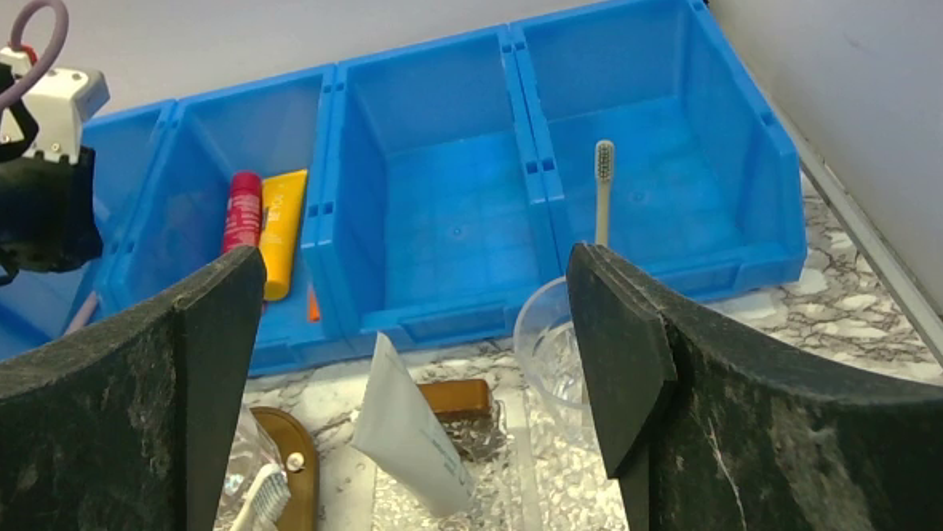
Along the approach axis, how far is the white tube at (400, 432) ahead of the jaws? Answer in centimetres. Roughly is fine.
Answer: about 1 cm
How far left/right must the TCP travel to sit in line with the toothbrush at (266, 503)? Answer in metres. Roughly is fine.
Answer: 0.07 m to the left
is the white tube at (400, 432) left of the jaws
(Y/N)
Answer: Y
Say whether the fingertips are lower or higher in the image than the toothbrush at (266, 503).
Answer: higher
